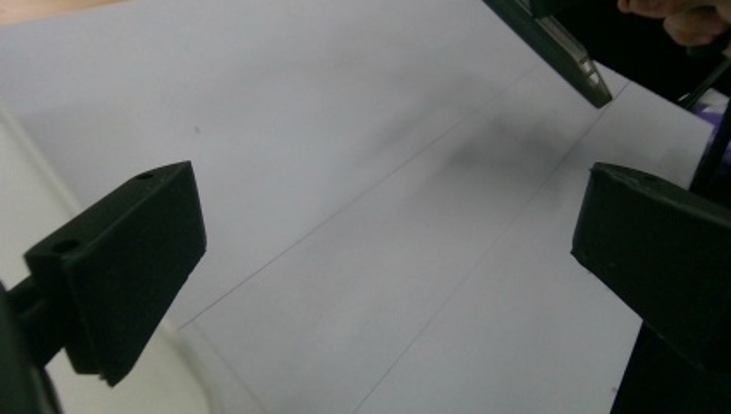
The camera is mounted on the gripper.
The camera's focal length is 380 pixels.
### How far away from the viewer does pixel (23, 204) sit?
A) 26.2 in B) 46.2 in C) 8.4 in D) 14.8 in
C

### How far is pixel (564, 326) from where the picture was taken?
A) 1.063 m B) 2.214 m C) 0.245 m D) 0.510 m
C

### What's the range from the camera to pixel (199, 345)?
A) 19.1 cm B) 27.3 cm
A

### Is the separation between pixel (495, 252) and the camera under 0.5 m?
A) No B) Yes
B

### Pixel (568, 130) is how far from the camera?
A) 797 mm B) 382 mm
B

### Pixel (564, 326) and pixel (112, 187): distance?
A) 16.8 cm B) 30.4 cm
B

